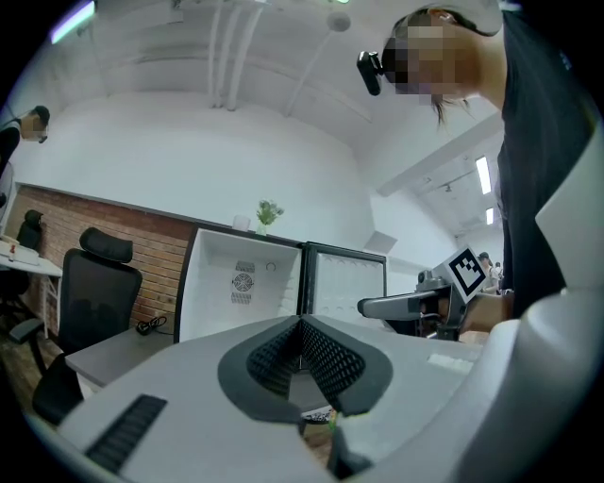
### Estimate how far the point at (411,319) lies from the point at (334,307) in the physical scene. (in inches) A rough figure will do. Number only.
15

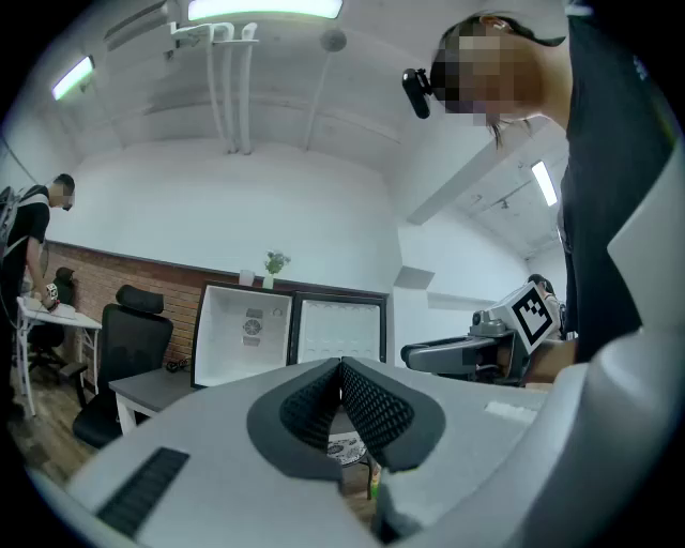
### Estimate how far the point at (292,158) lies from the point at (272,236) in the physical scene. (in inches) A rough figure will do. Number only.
43

